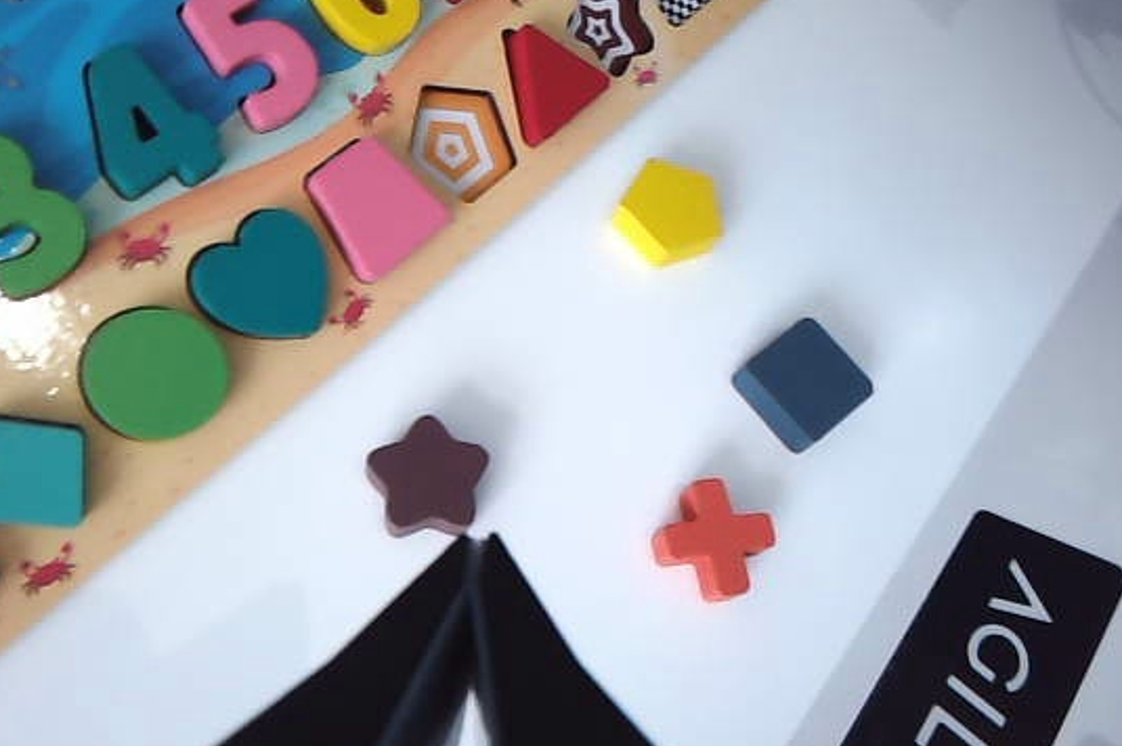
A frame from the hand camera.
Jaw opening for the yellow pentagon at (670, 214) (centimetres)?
Probably around 3.4 centimetres.

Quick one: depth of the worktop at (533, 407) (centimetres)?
It's about 29.0 centimetres away.

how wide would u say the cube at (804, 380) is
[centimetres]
Roughly 3.4 centimetres.

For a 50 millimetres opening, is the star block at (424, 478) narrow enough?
Yes

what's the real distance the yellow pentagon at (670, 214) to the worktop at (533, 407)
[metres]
Approximately 0.078 metres.

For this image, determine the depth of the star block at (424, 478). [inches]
The depth is 10.5 inches.

